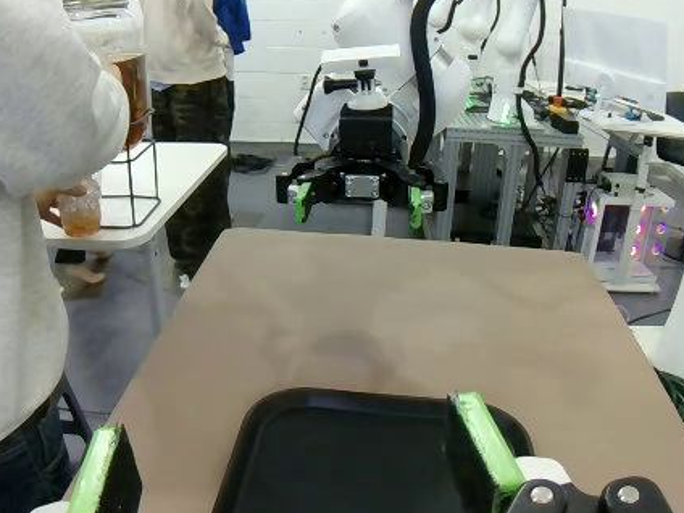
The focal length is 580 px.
1. From this vantage point, how far off is the surface at (x=676, y=462)?
[A] 0.50 m
[B] 0.96 m
A
2. Estimate depth: the surface at (x=133, y=408).
[A] 0.53 m
[B] 0.82 m
A
3. Is it the surface at (x=113, y=328) or the surface at (x=617, y=241) that's farther from the camera?
[A] the surface at (x=113, y=328)
[B] the surface at (x=617, y=241)
B
4. Please estimate how far the surface at (x=617, y=241) lies from the surface at (x=173, y=5).
[A] 1.15 m
[B] 2.25 m
[C] 0.59 m
B
5. Distance of the surface at (x=187, y=239) relative to the surface at (x=676, y=462)?
[A] 1.95 m
[B] 3.19 m
A
6. What's the camera depth reading for the surface at (x=173, y=5)?
[A] 1.19 m
[B] 1.99 m
B
